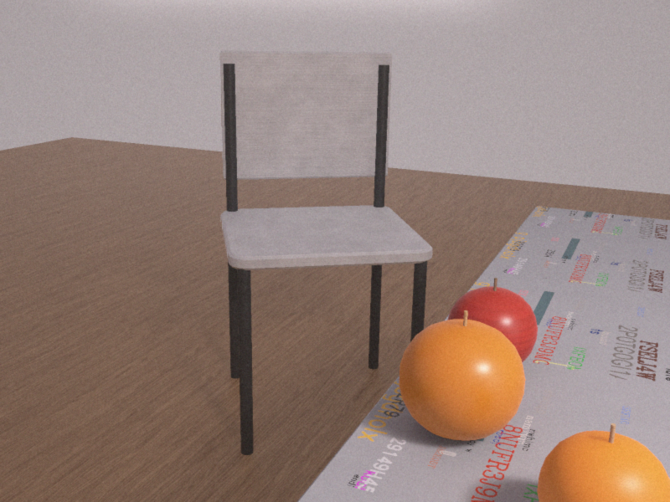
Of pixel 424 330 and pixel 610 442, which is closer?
pixel 610 442

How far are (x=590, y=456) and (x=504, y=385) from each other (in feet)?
0.32

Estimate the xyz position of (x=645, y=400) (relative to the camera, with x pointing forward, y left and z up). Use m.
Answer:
(0.575, -0.232, -0.112)

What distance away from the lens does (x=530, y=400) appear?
0.57 meters

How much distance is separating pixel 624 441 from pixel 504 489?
3.59 inches

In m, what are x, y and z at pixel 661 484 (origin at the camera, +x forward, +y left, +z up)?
(0.382, -0.162, -0.116)

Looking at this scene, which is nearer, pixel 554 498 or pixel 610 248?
pixel 554 498

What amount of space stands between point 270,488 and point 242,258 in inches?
18.73

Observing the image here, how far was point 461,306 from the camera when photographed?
1.983 ft

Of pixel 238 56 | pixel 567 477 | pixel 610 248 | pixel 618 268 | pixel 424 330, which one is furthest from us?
pixel 238 56

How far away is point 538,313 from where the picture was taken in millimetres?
743

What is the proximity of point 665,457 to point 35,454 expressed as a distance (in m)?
1.50

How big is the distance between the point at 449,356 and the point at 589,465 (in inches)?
4.76

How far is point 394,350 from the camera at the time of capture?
224.2 cm

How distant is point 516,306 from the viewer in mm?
592

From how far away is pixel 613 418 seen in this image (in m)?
0.55

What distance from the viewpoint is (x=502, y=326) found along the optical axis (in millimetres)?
582

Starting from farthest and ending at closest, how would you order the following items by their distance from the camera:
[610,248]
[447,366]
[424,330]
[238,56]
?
1. [238,56]
2. [610,248]
3. [424,330]
4. [447,366]

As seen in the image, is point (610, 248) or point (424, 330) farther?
point (610, 248)

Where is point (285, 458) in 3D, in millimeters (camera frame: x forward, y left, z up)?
(1687, 110, -456)

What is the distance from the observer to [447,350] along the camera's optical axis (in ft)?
1.60

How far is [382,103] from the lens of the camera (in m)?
1.91

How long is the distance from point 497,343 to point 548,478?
11.3 cm
